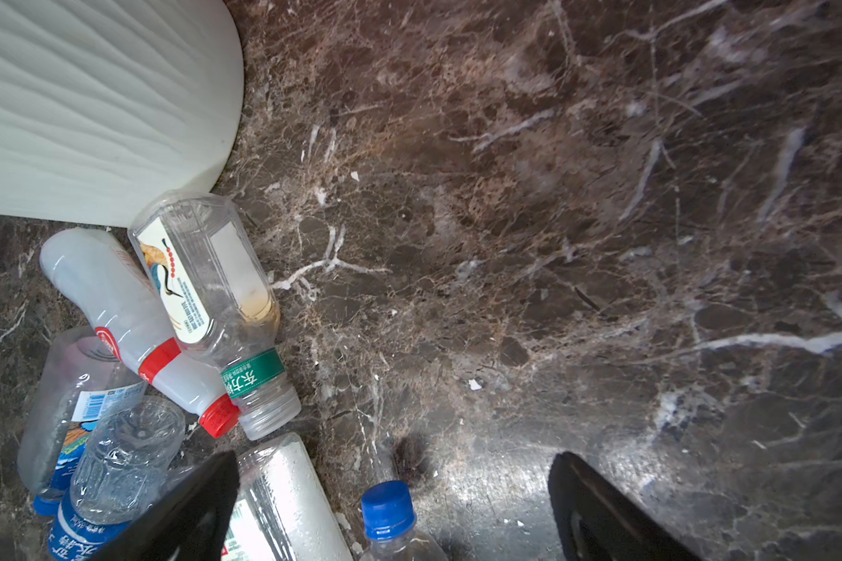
- displacement to the blue-capped bottle at pixel (400,542), fingertip origin, gripper axes
(Unit: centimeters)
- 0 cm right, 11 cm down and 4 cm forward, gripper frame.
